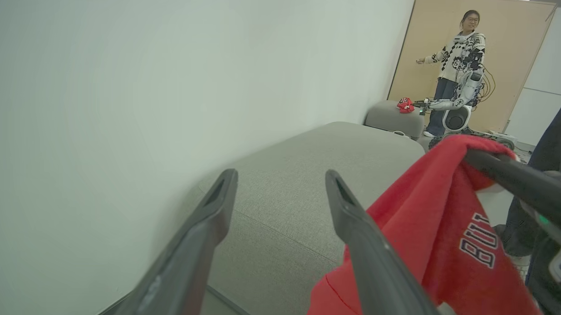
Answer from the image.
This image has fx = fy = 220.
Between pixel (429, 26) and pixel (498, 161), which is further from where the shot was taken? pixel (429, 26)
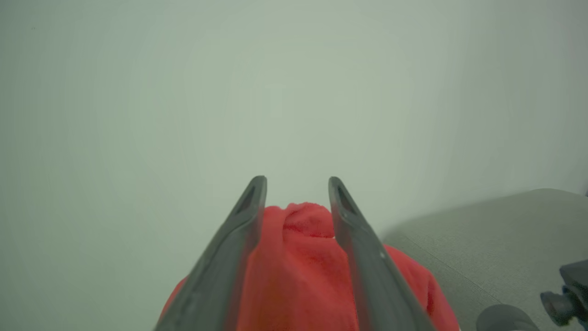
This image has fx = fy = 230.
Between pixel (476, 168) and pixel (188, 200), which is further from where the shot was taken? pixel (476, 168)
